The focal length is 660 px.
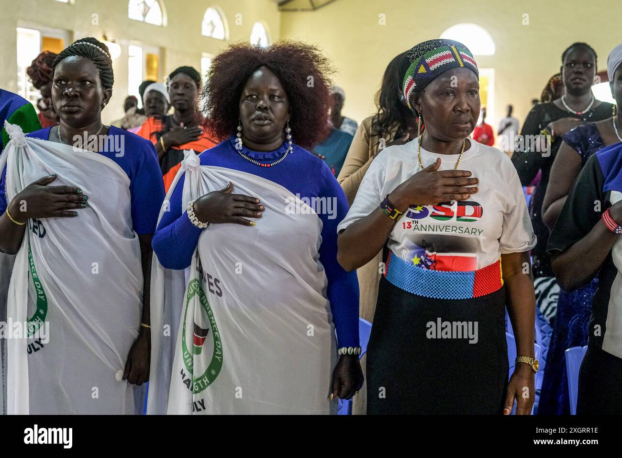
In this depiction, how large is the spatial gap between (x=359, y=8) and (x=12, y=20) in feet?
36.1

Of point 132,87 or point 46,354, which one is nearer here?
point 46,354

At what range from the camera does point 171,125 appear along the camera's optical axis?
450cm

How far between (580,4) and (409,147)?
16.7 m

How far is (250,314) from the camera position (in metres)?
2.20

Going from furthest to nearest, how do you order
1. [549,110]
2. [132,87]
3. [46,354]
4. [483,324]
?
[132,87]
[549,110]
[46,354]
[483,324]

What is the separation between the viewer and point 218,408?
7.38 feet

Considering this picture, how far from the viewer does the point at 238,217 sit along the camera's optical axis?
2.17m

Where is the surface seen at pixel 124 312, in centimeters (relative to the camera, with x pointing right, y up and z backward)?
(-68, -30, -240)

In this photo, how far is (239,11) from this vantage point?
16.1 meters

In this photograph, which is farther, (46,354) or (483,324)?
(46,354)

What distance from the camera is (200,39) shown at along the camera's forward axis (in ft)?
48.1

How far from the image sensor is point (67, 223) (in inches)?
91.3

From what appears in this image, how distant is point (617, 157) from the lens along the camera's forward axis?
2039mm

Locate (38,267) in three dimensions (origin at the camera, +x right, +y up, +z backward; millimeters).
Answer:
(-970, -137, -2344)

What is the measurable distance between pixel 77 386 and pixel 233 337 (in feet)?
2.08

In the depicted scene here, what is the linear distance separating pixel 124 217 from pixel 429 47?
4.00ft

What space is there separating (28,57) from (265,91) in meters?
9.27

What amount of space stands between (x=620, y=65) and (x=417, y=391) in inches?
49.5

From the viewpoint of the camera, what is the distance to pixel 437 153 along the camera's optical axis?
2.02 meters

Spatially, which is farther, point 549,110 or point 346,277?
point 549,110

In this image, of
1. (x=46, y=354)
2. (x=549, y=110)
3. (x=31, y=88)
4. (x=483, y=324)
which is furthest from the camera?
(x=31, y=88)

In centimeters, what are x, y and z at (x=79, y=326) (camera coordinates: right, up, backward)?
(-83, -35, -236)
